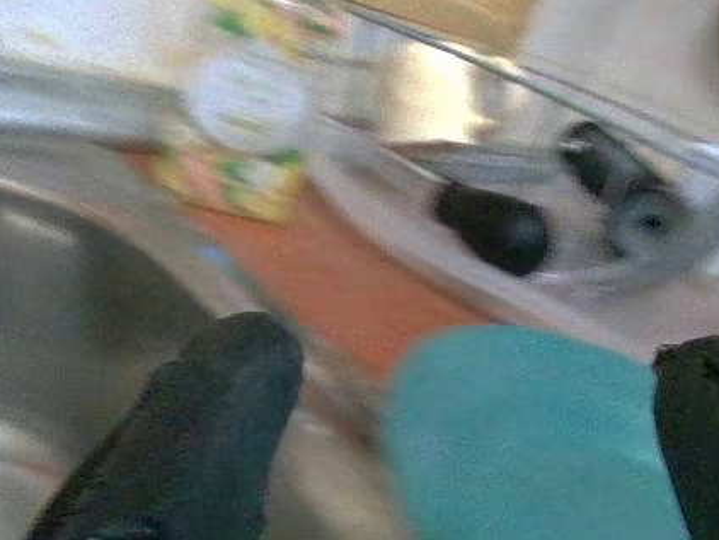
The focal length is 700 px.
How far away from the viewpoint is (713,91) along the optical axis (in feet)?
2.471

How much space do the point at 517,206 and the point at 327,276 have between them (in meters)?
0.116

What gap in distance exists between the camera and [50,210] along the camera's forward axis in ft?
1.112

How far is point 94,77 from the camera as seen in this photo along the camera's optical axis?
0.443 meters

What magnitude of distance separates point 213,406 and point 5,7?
1.328 ft

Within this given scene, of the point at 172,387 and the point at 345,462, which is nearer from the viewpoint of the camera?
the point at 172,387

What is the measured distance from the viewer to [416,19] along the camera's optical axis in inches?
24.14

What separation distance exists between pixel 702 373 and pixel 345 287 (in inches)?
11.44

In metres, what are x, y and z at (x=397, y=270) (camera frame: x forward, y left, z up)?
(0.410, -0.023, 0.000)

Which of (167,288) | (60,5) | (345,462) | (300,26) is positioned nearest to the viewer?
(345,462)

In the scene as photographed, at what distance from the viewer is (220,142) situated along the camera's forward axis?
381mm

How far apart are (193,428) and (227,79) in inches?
12.72

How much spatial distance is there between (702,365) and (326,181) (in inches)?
15.24

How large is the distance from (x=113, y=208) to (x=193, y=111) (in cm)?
6.8

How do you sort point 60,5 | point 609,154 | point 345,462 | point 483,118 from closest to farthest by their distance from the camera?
1. point 345,462
2. point 60,5
3. point 483,118
4. point 609,154

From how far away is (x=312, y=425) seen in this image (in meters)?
0.261

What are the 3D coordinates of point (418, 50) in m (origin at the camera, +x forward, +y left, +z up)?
(0.497, -0.042, 0.157)

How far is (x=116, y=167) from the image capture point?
1.290ft

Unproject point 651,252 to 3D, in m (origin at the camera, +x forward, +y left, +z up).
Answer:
(0.511, -0.223, 0.013)

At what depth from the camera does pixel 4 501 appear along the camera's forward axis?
1.170ft

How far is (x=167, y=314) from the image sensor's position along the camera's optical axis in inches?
12.56

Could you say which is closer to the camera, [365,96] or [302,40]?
[302,40]

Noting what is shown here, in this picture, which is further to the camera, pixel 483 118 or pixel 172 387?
pixel 483 118
